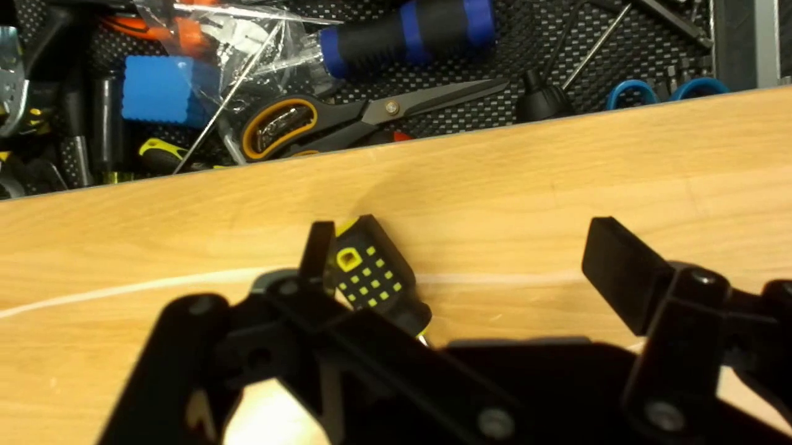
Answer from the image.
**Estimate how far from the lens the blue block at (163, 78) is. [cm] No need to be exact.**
Around 31 centimetres

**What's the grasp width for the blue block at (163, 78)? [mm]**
Around 46 millimetres

